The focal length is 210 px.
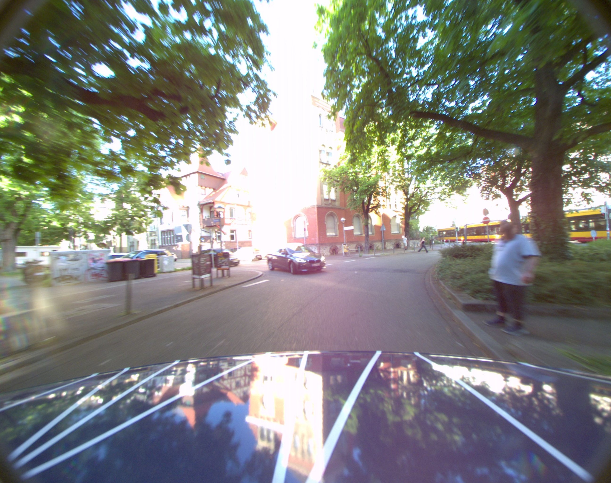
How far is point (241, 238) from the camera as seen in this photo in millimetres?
37914

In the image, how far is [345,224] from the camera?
24785 mm

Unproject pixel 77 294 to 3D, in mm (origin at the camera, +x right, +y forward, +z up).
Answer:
(-8885, 8316, -1956)

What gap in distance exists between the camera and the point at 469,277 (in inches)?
216

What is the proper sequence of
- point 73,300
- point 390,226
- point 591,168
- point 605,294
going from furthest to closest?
point 390,226, point 591,168, point 73,300, point 605,294

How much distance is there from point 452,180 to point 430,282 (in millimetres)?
11091

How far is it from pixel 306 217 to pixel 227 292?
1576 centimetres

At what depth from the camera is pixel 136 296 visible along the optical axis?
762 centimetres

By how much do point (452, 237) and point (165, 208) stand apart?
184 feet

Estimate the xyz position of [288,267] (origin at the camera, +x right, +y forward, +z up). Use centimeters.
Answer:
(-95, 1129, -126)

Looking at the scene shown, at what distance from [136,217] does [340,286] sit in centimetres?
2470

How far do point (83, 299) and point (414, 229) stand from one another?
36517mm

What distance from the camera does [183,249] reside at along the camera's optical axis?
35.7 metres

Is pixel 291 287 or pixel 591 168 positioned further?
pixel 591 168

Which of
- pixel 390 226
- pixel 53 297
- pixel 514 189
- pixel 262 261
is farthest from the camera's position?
pixel 390 226

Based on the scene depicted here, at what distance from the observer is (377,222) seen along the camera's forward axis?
27.9 meters

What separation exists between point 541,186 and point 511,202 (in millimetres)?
8858

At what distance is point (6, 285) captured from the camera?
12166mm

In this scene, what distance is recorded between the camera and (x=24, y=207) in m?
20.1

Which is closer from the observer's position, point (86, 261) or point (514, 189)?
point (86, 261)

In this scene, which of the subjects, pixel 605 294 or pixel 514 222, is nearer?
pixel 605 294

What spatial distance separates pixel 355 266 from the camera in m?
13.4

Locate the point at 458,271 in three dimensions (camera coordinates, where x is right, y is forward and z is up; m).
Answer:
(4.91, 6.92, -0.90)
